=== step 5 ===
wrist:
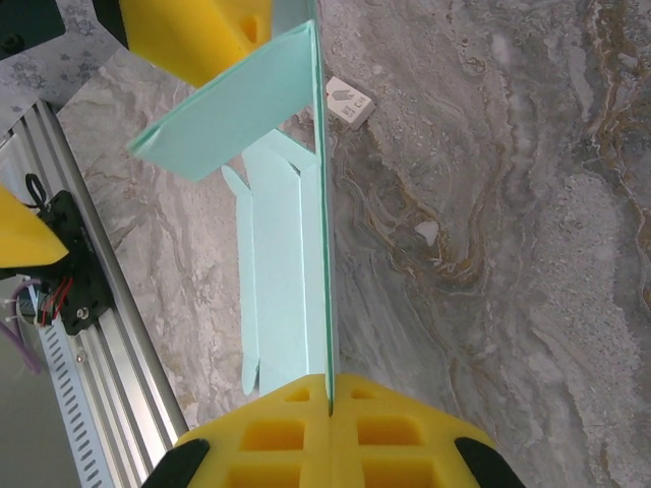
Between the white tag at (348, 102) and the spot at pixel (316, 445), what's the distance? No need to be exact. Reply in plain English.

Estimated: 364 millimetres.

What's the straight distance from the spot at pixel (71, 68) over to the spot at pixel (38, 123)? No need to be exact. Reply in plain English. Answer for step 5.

Roughly 103 millimetres.

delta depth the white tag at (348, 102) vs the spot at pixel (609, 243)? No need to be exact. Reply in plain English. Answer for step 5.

Around 100 millimetres deeper.

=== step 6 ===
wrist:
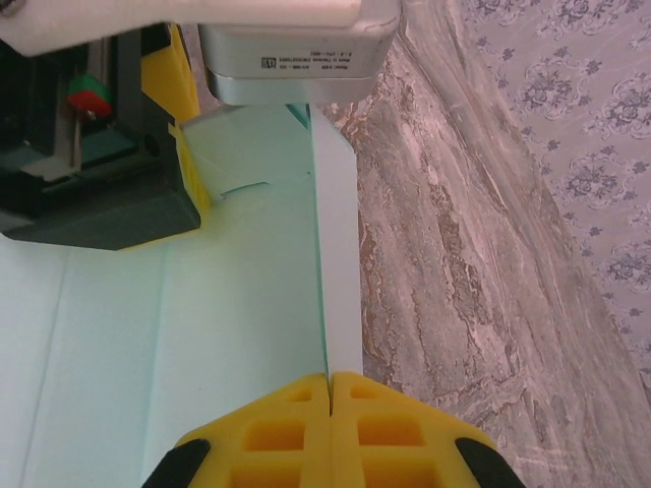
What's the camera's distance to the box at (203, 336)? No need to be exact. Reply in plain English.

Roughly 154 millimetres.

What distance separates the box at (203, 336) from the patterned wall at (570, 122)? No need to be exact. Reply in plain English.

Around 455 millimetres.

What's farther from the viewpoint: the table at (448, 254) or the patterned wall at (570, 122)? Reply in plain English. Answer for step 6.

The farther one is the patterned wall.

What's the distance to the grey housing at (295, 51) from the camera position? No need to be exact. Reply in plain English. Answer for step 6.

73 millimetres.

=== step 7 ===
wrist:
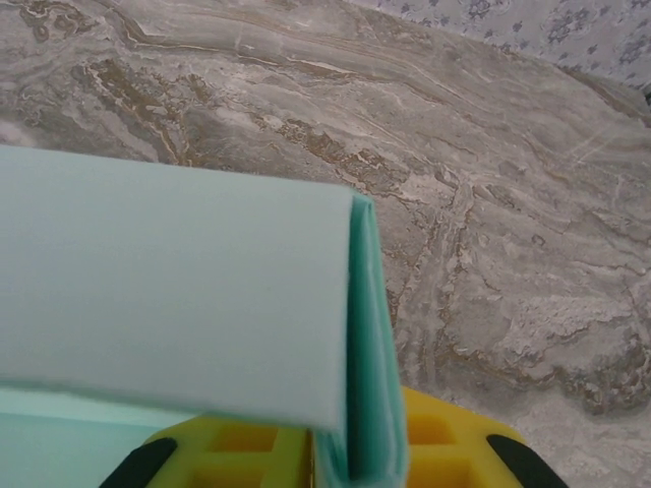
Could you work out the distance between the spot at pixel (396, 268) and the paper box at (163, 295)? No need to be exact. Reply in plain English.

About 270 millimetres apart.

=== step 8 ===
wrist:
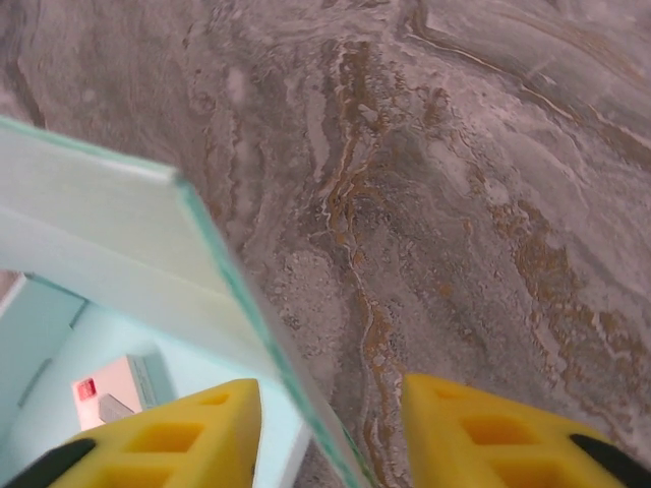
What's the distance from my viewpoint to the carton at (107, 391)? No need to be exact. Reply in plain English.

Depth: 191 millimetres.

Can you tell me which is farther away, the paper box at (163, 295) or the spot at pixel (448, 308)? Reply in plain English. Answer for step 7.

It would be the spot at pixel (448, 308).

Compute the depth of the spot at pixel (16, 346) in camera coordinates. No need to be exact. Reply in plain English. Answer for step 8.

Close to 201 millimetres.

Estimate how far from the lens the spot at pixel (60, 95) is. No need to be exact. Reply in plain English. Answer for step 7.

Roughly 299 millimetres from the viewpoint.

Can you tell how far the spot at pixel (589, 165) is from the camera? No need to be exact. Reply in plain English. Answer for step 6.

I'd estimate 441 millimetres.

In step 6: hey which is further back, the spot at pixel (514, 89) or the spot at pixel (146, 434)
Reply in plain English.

That would be the spot at pixel (514, 89).

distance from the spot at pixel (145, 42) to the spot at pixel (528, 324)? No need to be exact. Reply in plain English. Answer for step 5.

Somewhere around 293 millimetres.

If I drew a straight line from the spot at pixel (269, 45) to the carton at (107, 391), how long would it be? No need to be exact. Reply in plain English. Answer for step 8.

Roughly 247 millimetres.

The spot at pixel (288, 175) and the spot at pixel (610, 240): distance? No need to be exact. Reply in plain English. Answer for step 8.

It comes to 181 millimetres.

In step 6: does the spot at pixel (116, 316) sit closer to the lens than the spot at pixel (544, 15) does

yes

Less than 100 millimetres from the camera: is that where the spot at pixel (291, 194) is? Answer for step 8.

no

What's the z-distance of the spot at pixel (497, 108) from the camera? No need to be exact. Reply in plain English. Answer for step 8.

244 millimetres.

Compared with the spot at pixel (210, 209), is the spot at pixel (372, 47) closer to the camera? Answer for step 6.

yes

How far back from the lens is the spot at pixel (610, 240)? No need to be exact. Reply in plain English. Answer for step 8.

Roughly 206 millimetres.

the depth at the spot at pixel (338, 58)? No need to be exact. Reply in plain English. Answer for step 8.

Its depth is about 276 millimetres.

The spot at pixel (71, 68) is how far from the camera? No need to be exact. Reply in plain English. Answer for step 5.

Somewhere near 630 millimetres.

